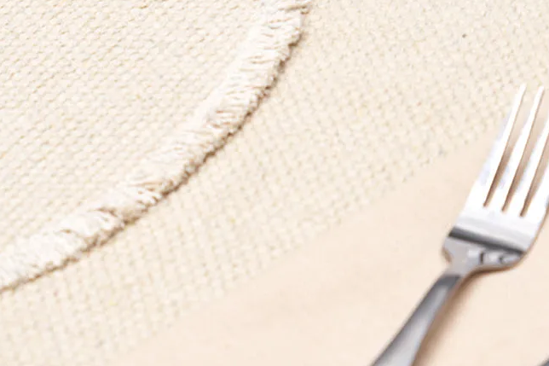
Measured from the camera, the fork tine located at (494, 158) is 0.609 m away.
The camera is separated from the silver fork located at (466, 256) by 0.584 m.
